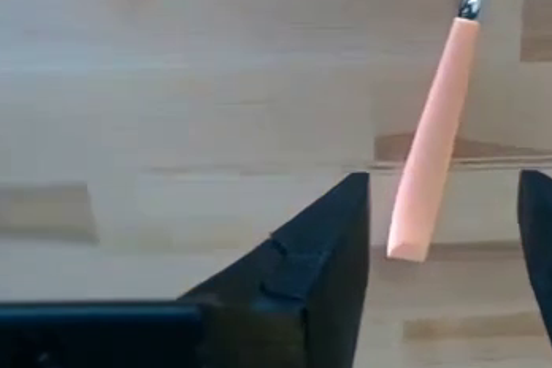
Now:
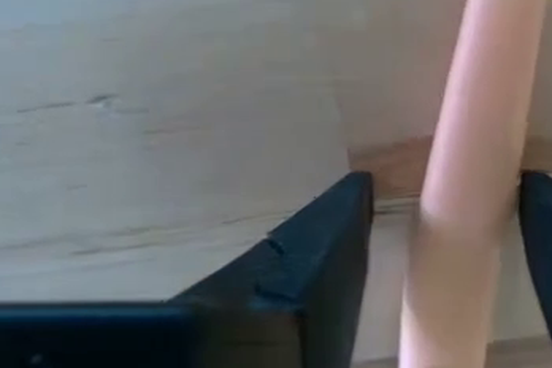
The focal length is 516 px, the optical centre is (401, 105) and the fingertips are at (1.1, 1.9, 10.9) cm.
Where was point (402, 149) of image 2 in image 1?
[400, 136]
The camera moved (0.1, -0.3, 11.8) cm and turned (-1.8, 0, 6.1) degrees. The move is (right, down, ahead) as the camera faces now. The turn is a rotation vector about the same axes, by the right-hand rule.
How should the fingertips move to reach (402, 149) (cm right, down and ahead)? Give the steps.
In image 1: (400, 136)
Lens distortion: small, but the parallax is too slight for a reliable depth
Depth ≈ 9.8 cm
Right of the camera = (x - centre x) · depth / focal length = (402 - 401) · 9.8 / 516 = 0.0 cm
Down from the camera = (y - centre y) · depth / focal length = (149 - 105) · 9.8 / 516 = 0.8 cm
Offset = (right, down, depth) - fingertips = (0.0, 0.8, 9.8) - (1.1, 1.9, 10.9) = (-1.1, -1.1, -1.1) cm
Between the fingers? maybe
